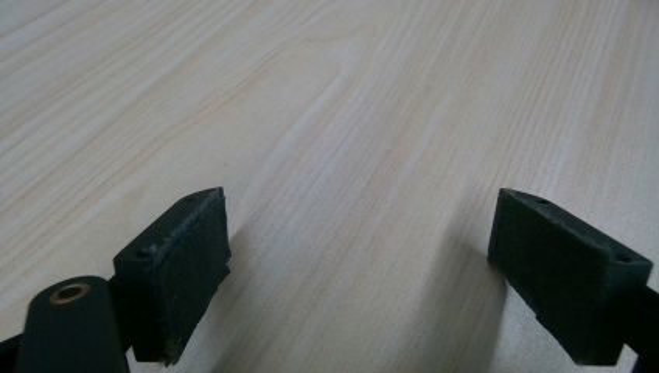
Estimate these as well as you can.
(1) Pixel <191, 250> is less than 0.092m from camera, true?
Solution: Yep
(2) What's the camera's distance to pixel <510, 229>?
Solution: 0.083m
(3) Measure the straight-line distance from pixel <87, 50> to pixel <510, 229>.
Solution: 0.178m
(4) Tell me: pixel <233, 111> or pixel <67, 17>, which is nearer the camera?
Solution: Pixel <233, 111>
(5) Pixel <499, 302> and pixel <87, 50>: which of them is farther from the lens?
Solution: Pixel <87, 50>
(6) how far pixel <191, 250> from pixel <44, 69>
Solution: 0.131m
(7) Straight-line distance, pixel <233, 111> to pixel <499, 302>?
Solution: 0.111m
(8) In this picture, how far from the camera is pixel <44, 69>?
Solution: 0.141m
